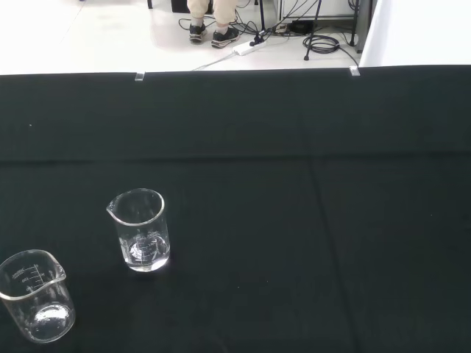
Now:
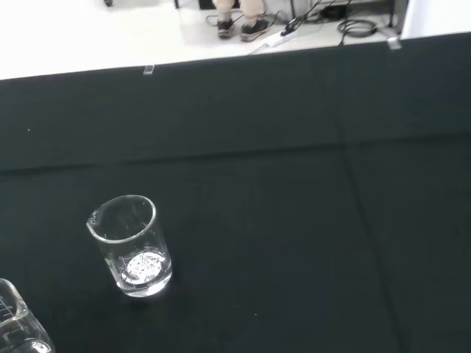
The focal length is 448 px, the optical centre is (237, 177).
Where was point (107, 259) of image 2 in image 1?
[121, 238]
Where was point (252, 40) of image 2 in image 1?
[222, 46]
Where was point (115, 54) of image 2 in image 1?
[87, 49]
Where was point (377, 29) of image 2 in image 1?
[339, 46]
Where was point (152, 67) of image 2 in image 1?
[143, 74]
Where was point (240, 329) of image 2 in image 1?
[226, 298]
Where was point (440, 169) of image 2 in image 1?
[385, 181]
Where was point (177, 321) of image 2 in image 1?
[175, 291]
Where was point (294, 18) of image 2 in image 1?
[263, 29]
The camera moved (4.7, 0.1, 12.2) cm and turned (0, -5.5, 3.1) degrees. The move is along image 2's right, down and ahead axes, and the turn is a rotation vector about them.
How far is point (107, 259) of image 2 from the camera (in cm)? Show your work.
Same point in image 1: (121, 238)
Lens distortion: small
Without the rotation = (121, 238) rotated by (0, 5.5, -3.1) degrees = (169, 242)
Shift in x = 169 - 107 = 62 px
Pixels from centre = 169 - 237 = -68 px
Depth = (focal length * move right - pixels from centre * move ahead) / shift = (448 * 4.7 - (-68) * 12.2) / 62 = (2105.6 - (-829.6)) / 62 = 2935.2 / 62 = 47.3 cm
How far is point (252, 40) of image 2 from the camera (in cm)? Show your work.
Same point in image 1: (222, 46)
Lens distortion: small
Without the rotation = (222, 46) rotated by (0, 5.5, -3.1) degrees = (258, 46)
Shift in x = 258 - 252 = 6 px, too small to triangulate
Depth by eye ~ 268.0 cm
